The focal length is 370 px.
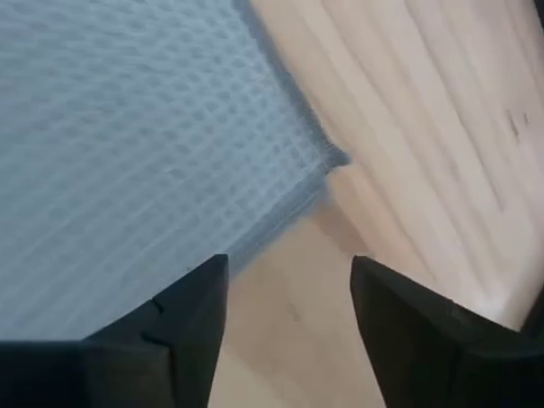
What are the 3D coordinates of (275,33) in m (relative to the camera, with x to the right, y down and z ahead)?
(0.002, -0.079, 0.171)

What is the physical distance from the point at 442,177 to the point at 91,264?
0.205 metres

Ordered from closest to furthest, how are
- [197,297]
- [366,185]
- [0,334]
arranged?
[197,297]
[0,334]
[366,185]

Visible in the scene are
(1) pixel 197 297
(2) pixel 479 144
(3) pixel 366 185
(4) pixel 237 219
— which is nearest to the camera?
(1) pixel 197 297

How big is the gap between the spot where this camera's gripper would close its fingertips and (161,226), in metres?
0.066

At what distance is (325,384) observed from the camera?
190 millimetres

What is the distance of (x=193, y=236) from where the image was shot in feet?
0.503

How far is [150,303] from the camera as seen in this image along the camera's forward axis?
0.236 ft

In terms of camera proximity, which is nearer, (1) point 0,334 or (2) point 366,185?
(1) point 0,334

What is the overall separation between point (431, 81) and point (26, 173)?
219 mm

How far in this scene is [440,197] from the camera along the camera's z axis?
233 mm

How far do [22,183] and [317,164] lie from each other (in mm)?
125

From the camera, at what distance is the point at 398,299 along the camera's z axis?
0.082m

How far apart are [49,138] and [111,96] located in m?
0.027

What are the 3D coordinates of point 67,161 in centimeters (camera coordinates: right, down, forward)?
(-7.3, -1.5, 13.0)

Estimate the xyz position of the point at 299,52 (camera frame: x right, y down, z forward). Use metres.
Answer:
(0.013, -0.073, 0.178)

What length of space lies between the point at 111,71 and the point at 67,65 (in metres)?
0.015

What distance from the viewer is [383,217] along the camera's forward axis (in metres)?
0.208

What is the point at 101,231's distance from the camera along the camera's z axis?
0.136m

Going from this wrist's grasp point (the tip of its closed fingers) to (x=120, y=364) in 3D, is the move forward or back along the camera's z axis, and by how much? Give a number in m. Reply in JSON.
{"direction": "back", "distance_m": 0.071}

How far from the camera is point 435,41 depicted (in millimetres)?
227

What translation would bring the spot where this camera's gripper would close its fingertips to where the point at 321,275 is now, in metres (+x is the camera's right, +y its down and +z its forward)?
(0.016, 0.018, 0.078)

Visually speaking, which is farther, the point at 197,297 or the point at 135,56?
the point at 135,56

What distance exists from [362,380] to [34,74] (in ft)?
0.686

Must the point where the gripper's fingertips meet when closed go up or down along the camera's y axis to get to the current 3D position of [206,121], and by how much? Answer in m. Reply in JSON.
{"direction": "up", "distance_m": 0.054}

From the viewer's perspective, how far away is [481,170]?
0.254 metres

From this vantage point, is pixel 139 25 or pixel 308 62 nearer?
pixel 139 25
